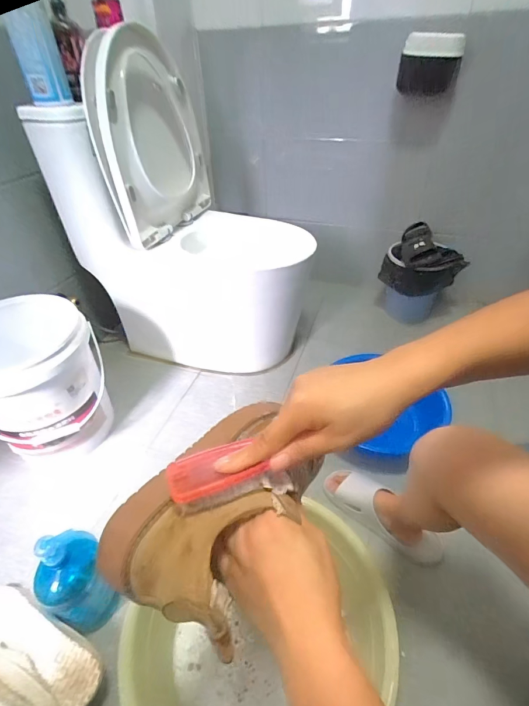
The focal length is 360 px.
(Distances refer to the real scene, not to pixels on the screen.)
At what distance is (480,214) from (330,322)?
623mm

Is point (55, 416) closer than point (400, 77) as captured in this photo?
Yes

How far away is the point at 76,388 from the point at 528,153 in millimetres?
1459

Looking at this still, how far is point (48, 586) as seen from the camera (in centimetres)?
57.4

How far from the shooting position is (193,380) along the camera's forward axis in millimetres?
1121

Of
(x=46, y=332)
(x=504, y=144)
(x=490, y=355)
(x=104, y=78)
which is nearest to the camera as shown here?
(x=490, y=355)

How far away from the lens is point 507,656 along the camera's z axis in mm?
591

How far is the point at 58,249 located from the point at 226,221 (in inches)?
20.23

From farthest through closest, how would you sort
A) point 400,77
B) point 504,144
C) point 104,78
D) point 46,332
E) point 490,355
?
1. point 504,144
2. point 400,77
3. point 46,332
4. point 104,78
5. point 490,355

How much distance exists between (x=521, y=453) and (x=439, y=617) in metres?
0.447

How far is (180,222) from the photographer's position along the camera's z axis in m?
1.114

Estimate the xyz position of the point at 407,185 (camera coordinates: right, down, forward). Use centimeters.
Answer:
(53.0, -61.9, 132.2)

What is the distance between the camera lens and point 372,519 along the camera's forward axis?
76.7 cm

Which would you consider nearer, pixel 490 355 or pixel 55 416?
pixel 490 355

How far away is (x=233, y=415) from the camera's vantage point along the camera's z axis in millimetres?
390

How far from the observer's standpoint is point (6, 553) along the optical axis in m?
0.772

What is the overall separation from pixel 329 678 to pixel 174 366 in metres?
1.014

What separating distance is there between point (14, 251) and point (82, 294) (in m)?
0.210

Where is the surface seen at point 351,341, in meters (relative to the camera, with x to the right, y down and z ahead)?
(0.310, -0.041, 1.279)

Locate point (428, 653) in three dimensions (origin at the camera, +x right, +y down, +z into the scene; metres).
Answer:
(0.287, 0.526, 0.625)

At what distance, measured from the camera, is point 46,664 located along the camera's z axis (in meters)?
0.551

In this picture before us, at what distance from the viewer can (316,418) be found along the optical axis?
27.1 cm

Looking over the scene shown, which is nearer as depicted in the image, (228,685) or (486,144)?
(228,685)
